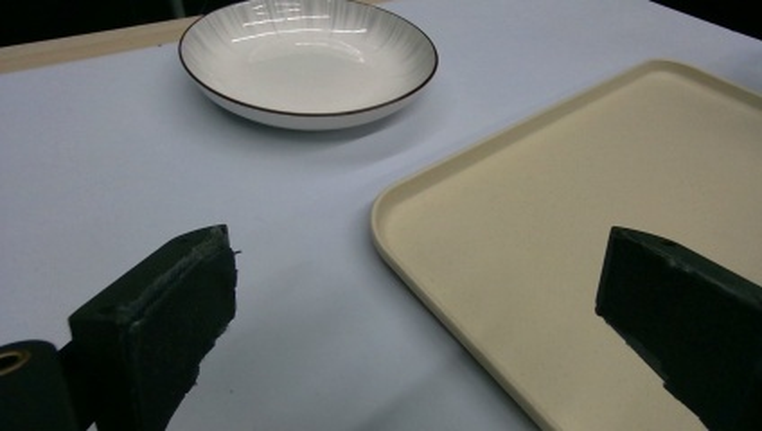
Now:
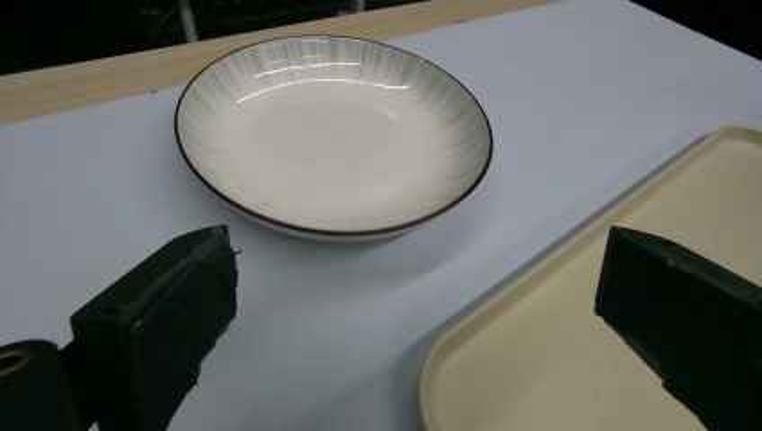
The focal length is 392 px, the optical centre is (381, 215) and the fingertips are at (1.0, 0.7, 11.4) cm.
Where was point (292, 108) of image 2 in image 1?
[275, 52]
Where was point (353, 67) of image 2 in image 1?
[326, 20]
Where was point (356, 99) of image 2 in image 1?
[329, 45]
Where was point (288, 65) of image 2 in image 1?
[270, 17]
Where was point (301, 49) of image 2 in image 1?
[281, 4]
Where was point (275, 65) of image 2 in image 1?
[259, 17]
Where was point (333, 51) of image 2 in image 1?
[308, 5]
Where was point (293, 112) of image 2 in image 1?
[276, 54]
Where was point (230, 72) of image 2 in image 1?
[222, 21]
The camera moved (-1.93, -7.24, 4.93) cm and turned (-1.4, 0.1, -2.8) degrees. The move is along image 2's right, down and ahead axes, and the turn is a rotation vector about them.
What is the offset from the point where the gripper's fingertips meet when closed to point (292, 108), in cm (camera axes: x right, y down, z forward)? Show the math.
Match in image 1: (275, 52)
Lens distortion: small
With the camera's turn undone = (275, 52) rotated by (1.4, -0.1, 2.8) degrees = (282, 35)
Disparity in y = 35 − 108 = -73 px
Pixels from centre = 35 − 215 = -180 px
Depth = (focal length × move down − pixels from centre × move ahead) ÷ disparity = (392 × (-7.24) − (-180) × 4.93) ÷ (-73) = (-2838.08 − (-887.4)) ÷ (-73) = -1950.68 ÷ (-73) = 26.7 cm
Right of the camera = (x − centre x) × depth ÷ focal length = (292 − 381) × 26.7 ÷ 392 = -6.1 cm
Down from the camera = (y − centre y) × depth ÷ focal length = (108 − 215) × 26.7 ÷ 392 = -7.3 cm
Offset = (right, down, depth) − fingertips = (-6.1, -7.3, 26.7) − (1.0, 0.7, 11.4) = (-7.1, -8.0, 15.3) cm
Between the fingers? no
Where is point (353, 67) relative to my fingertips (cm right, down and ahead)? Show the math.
Match in image 1: (326, 20)
Lens distortion: small
With the camera's turn undone = (326, 20) rotated by (1.4, -0.1, 2.8) degrees = (335, 5)
Disparity in y = 5 − 67 = -62 px
Pixels from centre = 5 − 215 = -210 px
Depth = (focal length × move down − pixels from centre × move ahead) ÷ disparity = (392 × (-7.24) − (-210) × 4.93) ÷ (-62) = (-2838.08 − (-1035.3)) ÷ (-62) = -1802.78 ÷ (-62) = 29.1 cm
Right of the camera ≈ -2.1 cm
Down from the camera ≈ -11.1 cm
Offset = (right, down, depth) − fingertips = (-2.1, -11.1, 29.1) − (1.0, 0.7, 11.4) = (-3.1, -11.8, 17.7) cm
Between the fingers? no
